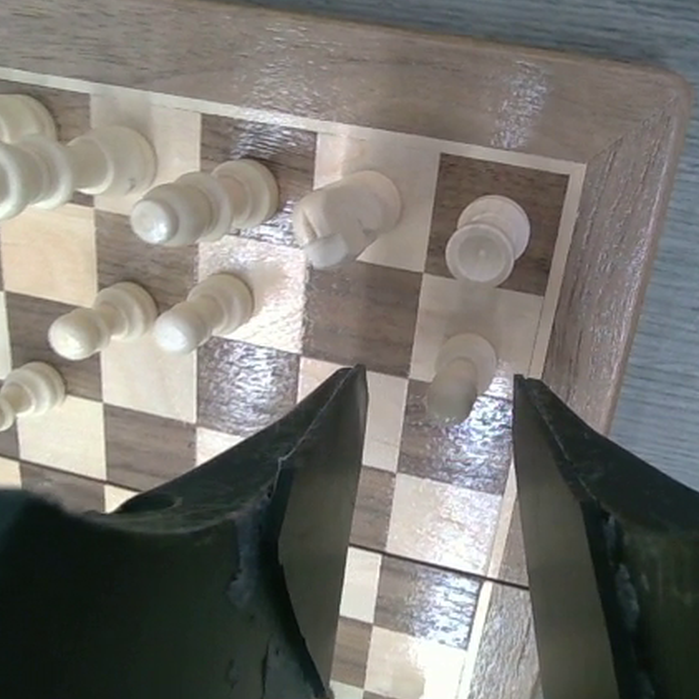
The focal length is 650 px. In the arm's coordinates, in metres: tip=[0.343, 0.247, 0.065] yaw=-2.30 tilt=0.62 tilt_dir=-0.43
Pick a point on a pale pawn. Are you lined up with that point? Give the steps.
Pale pawn: at (123, 312)
Spot straight below the gripper: (435, 390)
Gap right in the picture: about -0.085 m
Gap up in the picture: about 0.011 m
Picture right, in the arm's axes = (cos(yaw), sin(yaw)) = (cos(-2.30), sin(-2.30)) = (-0.666, -0.746)
Picture up, in the arm's axes = (-sin(yaw), cos(yaw)) = (0.746, -0.666)
Move = gap right * picture right + gap up * picture up = -0.085 * (-0.666, -0.746) + 0.011 * (0.746, -0.666) = (0.065, 0.056) m
Goal = tip + move = (0.343, 0.247) + (0.065, 0.056) = (0.408, 0.303) m
Length of the move = sqrt(0.065^2 + 0.056^2) = 0.086 m
Lined up (within 0.02 m)? 0.086 >= 0.02, so no
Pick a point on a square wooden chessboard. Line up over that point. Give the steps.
Square wooden chessboard: at (436, 635)
Spot straight below the gripper: (435, 390)
Gap right in the picture: about -0.005 m
Gap up in the picture: about -0.093 m
Picture right, in the arm's axes = (cos(yaw), sin(yaw)) = (cos(-2.30), sin(-2.30)) = (-0.666, -0.746)
Picture up, in the arm's axes = (-sin(yaw), cos(yaw)) = (0.746, -0.666)
Move = gap right * picture right + gap up * picture up = -0.005 * (-0.666, -0.746) + (-0.093) * (0.746, -0.666) = (-0.066, 0.066) m
Goal = tip + move = (0.343, 0.247) + (-0.066, 0.066) = (0.277, 0.313) m
Length of the move = sqrt((-0.066)^2 + 0.066^2) = 0.093 m
Already lined up (within 0.02 m)? 0.093 >= 0.02, so no
